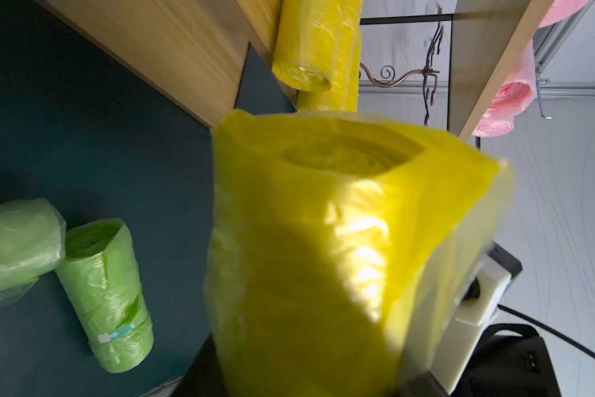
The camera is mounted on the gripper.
Query: What size is the green roll at 99,274 along its longest edge?
Result: 134 mm
